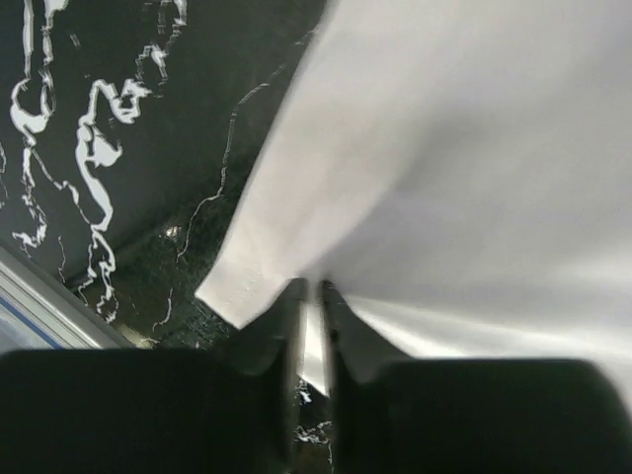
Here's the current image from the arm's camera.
From the camera, how far is the white cloth located at (444, 168)?
Around 10.6 cm

Give me the side offset to the white cloth located at (444, 168), measured from the fingertips.
Right by 3.7 cm

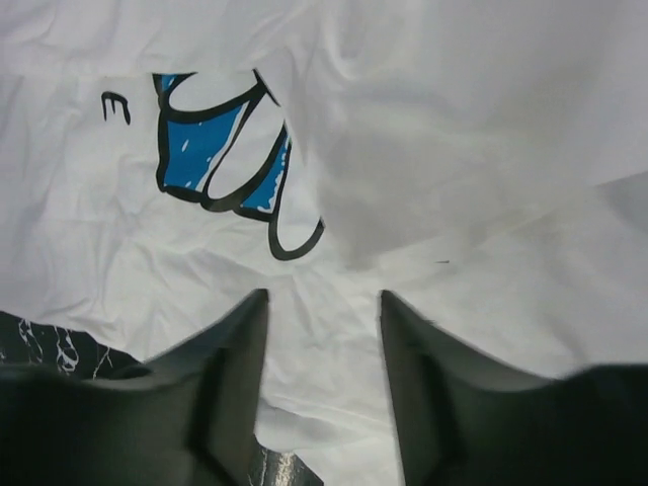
From the camera, how far is the white cloth located at (467, 132)?
Around 19.6 cm

Give me the side offset to the white cloth located at (467, 132), measured from the fingertips.
Right by 7.1 cm

